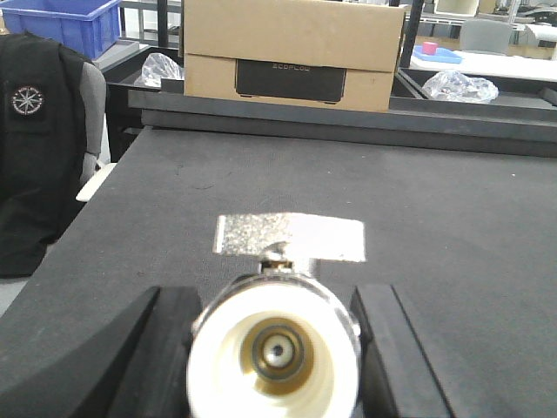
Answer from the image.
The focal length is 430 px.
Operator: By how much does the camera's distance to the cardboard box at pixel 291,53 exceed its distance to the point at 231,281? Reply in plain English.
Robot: 43.2 centimetres farther.
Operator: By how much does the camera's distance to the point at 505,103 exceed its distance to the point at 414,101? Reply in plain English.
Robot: 46.5 centimetres farther.
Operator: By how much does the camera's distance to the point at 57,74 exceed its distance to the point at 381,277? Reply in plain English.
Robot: 43.7 centimetres farther.
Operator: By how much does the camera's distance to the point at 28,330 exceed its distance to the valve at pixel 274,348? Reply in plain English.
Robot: 34.4 centimetres farther.
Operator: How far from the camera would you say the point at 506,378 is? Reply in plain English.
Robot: Approximately 43.4 centimetres.
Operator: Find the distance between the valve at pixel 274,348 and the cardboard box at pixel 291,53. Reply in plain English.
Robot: It's about 92.1 centimetres.
